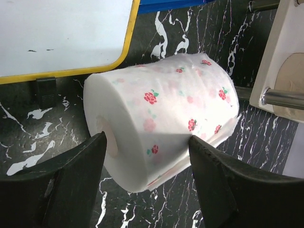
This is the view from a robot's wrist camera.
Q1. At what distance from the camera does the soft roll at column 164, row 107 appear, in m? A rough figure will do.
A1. I'd estimate 0.13 m.

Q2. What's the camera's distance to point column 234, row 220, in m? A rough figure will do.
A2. Somewhere near 0.07 m.

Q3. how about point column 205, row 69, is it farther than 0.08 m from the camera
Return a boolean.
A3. true

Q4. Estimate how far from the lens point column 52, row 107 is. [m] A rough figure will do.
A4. Depth: 0.18 m.

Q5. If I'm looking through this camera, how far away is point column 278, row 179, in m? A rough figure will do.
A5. It's 0.06 m away.

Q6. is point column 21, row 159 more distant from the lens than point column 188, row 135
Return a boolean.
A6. true

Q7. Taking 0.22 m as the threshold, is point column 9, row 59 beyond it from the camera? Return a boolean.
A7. false

